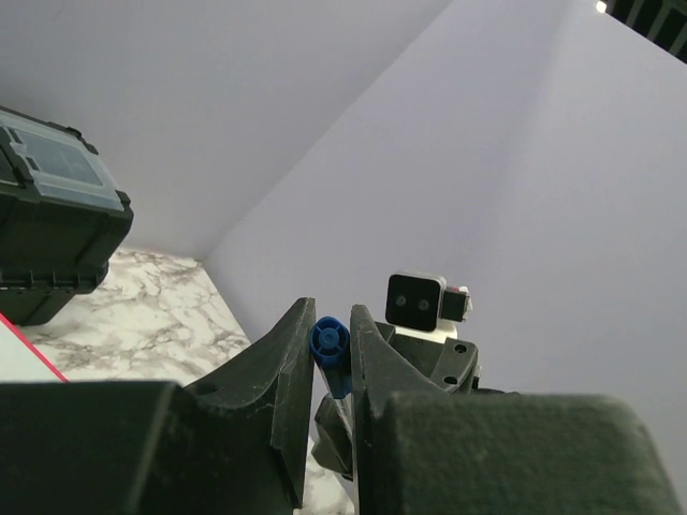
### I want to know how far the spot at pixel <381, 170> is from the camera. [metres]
0.891 m

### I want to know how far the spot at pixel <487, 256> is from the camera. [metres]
0.787 m

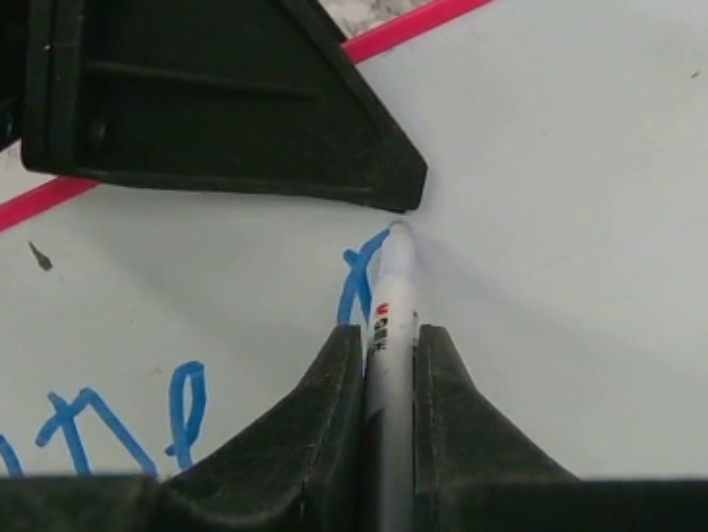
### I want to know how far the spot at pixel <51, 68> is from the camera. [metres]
0.148 m

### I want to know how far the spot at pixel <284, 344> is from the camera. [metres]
0.200 m

